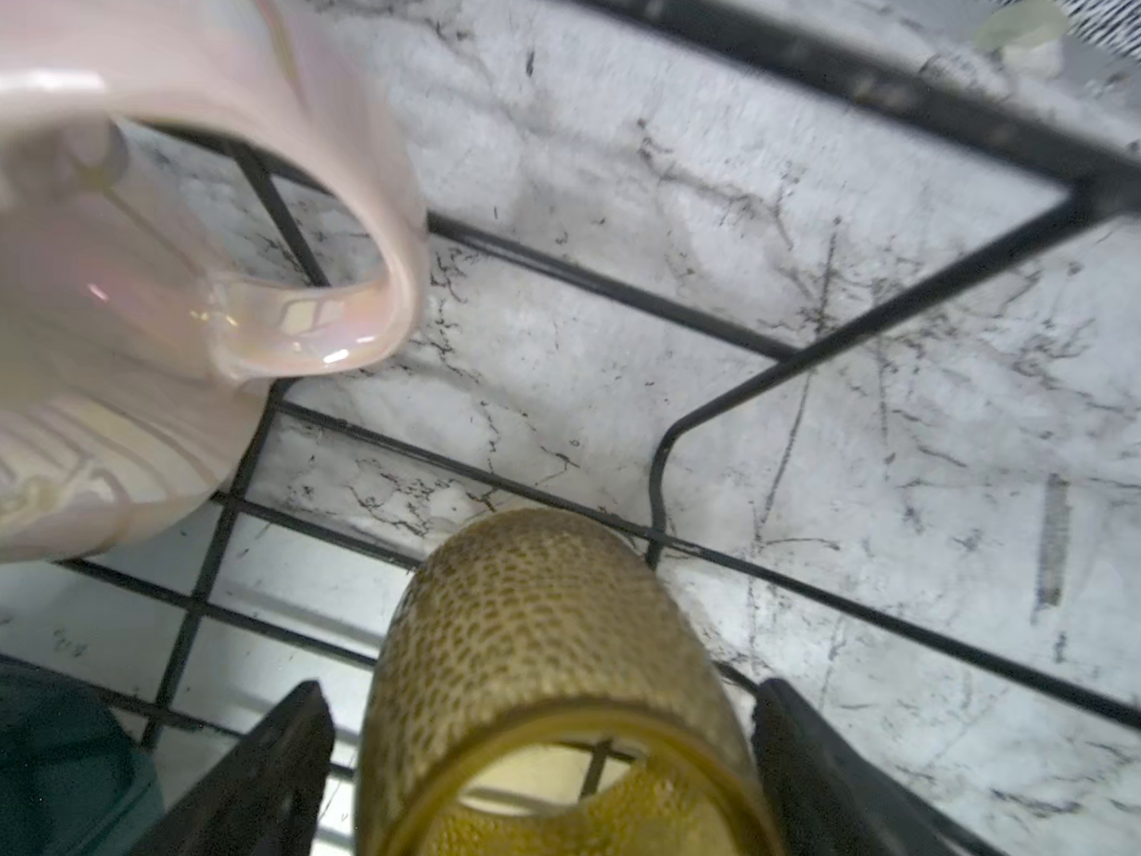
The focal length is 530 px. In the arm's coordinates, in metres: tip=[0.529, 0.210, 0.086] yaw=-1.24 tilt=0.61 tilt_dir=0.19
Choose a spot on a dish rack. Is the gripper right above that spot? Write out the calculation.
Dish rack: at (1111, 185)
Spot straight below the gripper: (524, 631)
Error right in the image ≈ 0.052 m
Error up in the image ≈ 0.067 m
Image right, in the arm's axes = (cos(yaw), sin(yaw)) = (cos(-1.24), sin(-1.24)) = (0.325, -0.946)
Image up, in the arm's axes = (-sin(yaw), cos(yaw)) = (0.946, 0.325)
Move = error right · image right + error up · image up = 0.052 · (0.325, -0.946) + 0.067 · (0.946, 0.325) = (0.080, -0.027) m
Target = tip + move = (0.529, 0.210) + (0.080, -0.027) = (0.609, 0.183) m
Distance to move = √(0.080² + (-0.027)²) = 0.084 m
Lined up (within 0.02 m)? 0.084 ≥ 0.02, so no
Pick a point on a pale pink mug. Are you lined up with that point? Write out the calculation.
Pale pink mug: at (49, 417)
Spot straight below the gripper: (524, 631)
Error right in the image ≈ -0.077 m
Error up in the image ≈ 0.047 m
Image right, in the arm's axes = (cos(yaw), sin(yaw)) = (cos(-1.24), sin(-1.24)) = (0.325, -0.946)
Image up, in the arm's axes = (-sin(yaw), cos(yaw)) = (0.946, 0.325)
Move = error right · image right + error up · image up = -0.077 · (0.325, -0.946) + 0.047 · (0.946, 0.325) = (0.019, 0.088) m
Target = tip + move = (0.529, 0.210) + (0.019, 0.088) = (0.548, 0.298) m
Distance to move = √(0.019² + 0.088²) = 0.090 m
Lined up (within 0.02 m)? 0.090 ≥ 0.02, so no
